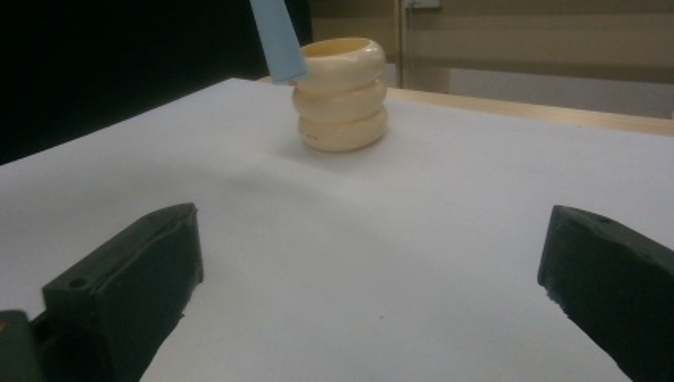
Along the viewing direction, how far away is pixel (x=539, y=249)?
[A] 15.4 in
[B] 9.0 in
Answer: [B]
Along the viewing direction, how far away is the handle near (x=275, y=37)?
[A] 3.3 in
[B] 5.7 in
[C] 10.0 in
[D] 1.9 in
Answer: [C]
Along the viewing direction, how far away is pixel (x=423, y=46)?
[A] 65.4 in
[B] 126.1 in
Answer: [A]
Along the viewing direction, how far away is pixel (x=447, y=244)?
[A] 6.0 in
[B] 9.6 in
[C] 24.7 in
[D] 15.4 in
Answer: [B]
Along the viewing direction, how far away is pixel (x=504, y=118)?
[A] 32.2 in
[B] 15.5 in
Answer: [B]
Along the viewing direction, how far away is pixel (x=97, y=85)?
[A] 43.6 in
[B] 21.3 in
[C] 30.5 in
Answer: [B]
